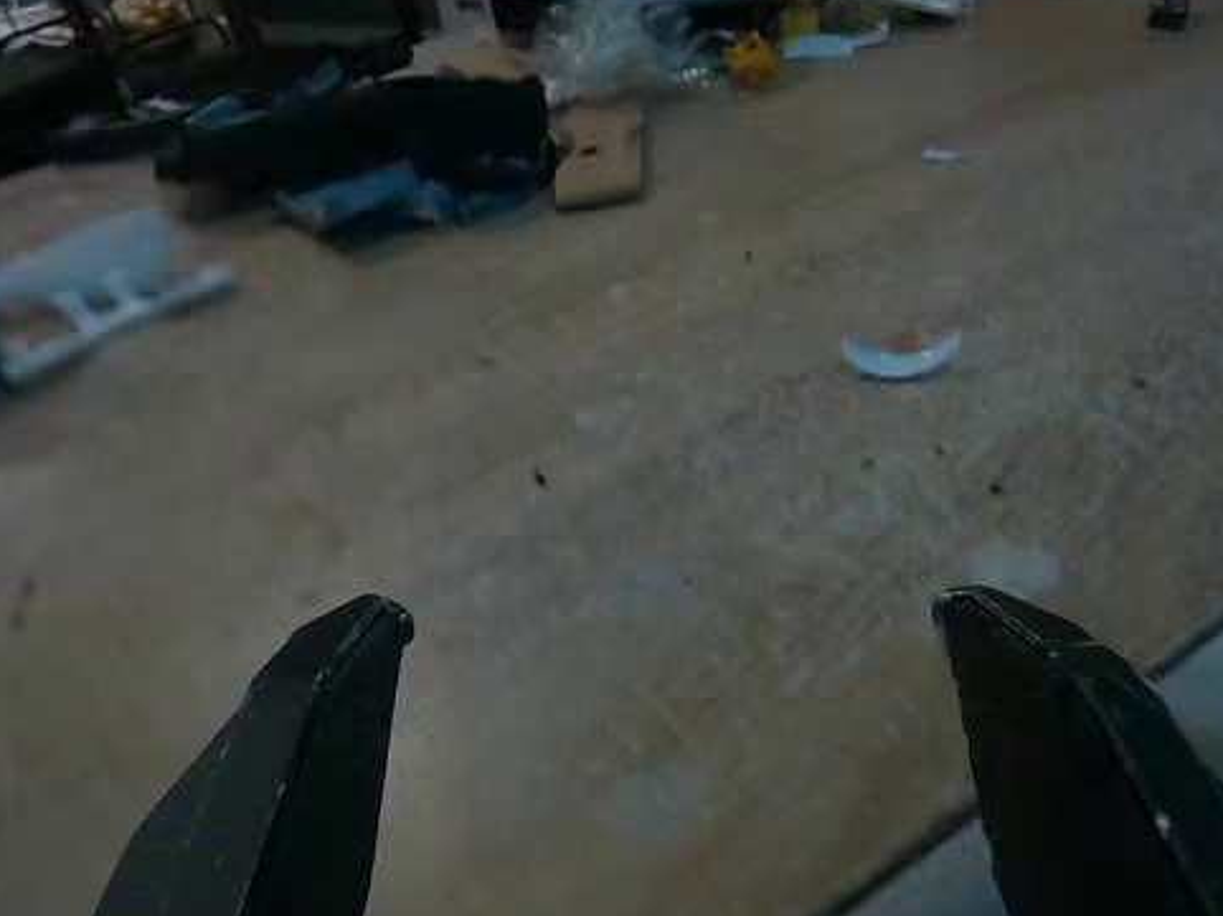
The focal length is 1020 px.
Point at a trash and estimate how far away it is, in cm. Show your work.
Position in the image: (909, 356)
Edges: (846, 360), (955, 353)
Size in the image = sqrt((955 - 846)^2 + (360 - 353)^2) = 109 px
Real size: about 3.6 cm
Distance from the camera = focal length * real size / size in the image = 1020 * 3.6 / 109 = 33.7 cm
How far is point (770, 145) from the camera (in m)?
0.508
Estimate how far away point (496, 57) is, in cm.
69.2
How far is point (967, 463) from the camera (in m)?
0.295
